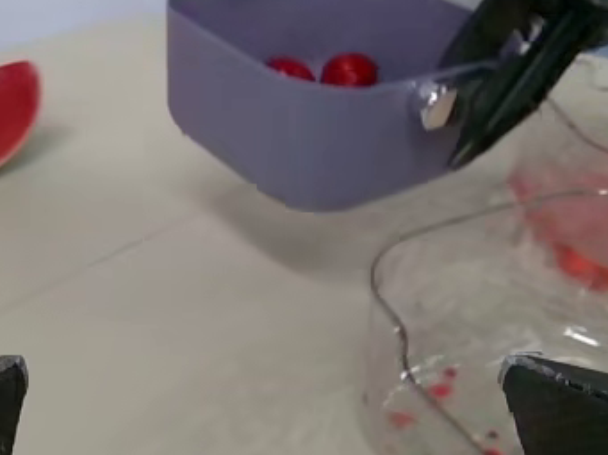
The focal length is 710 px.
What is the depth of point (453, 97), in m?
0.285
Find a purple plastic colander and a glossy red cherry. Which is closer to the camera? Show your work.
Purple plastic colander: pixel (316, 147), depth ≈ 29.6 cm
Glossy red cherry: pixel (352, 68), depth ≈ 38.9 cm
Compare the depths: 29.6 < 38.9
Closer to the camera: purple plastic colander
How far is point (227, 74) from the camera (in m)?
0.316
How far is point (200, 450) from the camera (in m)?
0.285
